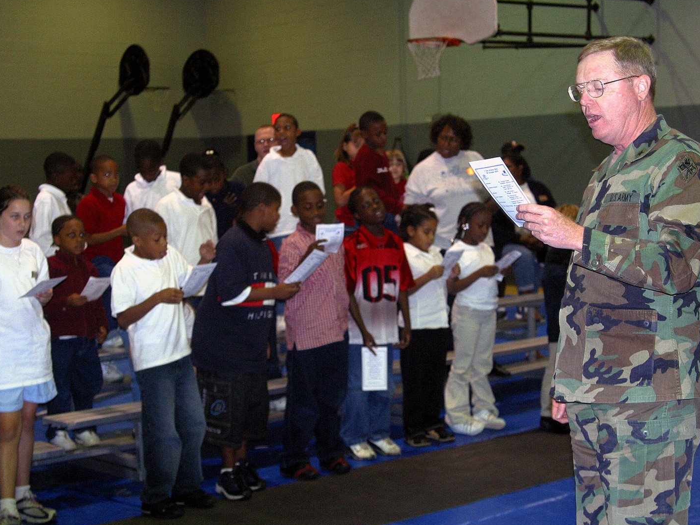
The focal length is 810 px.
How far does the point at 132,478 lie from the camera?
15.4 ft

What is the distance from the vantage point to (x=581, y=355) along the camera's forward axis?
2253 mm

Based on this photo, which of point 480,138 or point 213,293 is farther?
point 480,138

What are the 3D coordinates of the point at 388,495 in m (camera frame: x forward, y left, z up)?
(4.34, -0.20, -1.24)

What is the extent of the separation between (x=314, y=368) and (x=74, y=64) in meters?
10.8

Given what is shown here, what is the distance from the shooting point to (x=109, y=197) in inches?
243

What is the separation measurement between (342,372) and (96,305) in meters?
1.58

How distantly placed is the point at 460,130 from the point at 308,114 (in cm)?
824

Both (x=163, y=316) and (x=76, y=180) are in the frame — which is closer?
(x=163, y=316)

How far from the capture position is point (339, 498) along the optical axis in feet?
14.1

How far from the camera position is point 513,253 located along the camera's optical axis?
5.38 meters

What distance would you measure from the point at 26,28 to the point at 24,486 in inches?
426

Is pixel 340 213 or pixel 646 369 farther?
pixel 340 213

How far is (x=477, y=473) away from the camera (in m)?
4.66

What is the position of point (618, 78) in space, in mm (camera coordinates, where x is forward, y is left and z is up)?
(2190, -722, 494)

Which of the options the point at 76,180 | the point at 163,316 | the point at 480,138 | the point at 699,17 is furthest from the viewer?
the point at 480,138

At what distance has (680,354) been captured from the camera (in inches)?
84.9

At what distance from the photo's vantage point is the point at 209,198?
6.49 m

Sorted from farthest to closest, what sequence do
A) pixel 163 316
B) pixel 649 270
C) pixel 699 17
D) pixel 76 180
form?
pixel 699 17, pixel 76 180, pixel 163 316, pixel 649 270

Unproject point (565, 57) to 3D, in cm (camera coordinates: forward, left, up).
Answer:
(1078, -286, 272)

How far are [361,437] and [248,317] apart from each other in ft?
4.15

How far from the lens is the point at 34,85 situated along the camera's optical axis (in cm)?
1317

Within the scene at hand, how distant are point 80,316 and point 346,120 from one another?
941 cm
